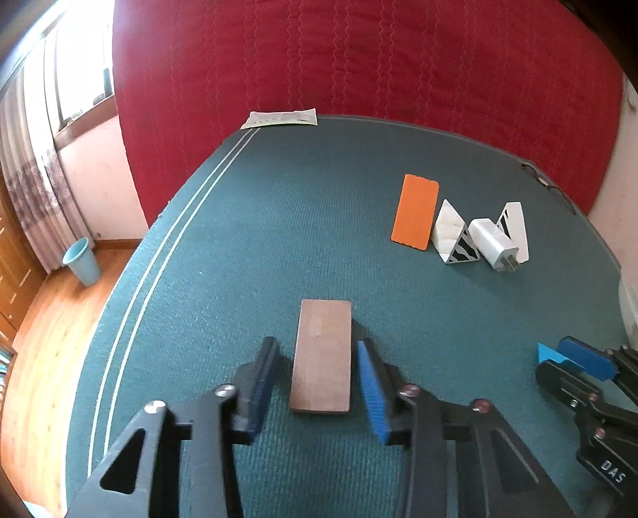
How far away does the green table located at (279, 239) sit from the point where this was shot? Use cm. A rough figure will do. Tell me briefly. Depth: 19 cm.
Which sits in front relative to the camera, the paper sheet located at (281, 116) or the point at (492, 256)? Tell me briefly. Looks like the point at (492, 256).
Say which is more distant from the camera: the brown wooden block located at (324, 355) or the point at (213, 94). Answer in a sentence. The point at (213, 94) is deeper.
Estimate how far the green table located at (279, 239) lies from the paper sheet located at (281, 116) in the physical scene. Use cm. A rough figure will do. Tell me briefly. roughly 38 cm
So how far away from us is the point at (282, 110) in this picture? Use cm. A rough figure will do. Answer in a sentence. That's 47 cm.
closest to cam between the point at (166, 417) and the point at (398, 461)? Answer in a sentence. It's the point at (166, 417).
How far does the camera sit from the point at (490, 365)? Use cm. A rough figure will do. Answer in a sentence. It's roughly 12 cm from the lens.
The brown wooden block located at (324, 355) to the point at (490, 365), how far? Use cm. A rough figure will do. Tell me briefly. roughly 11 cm
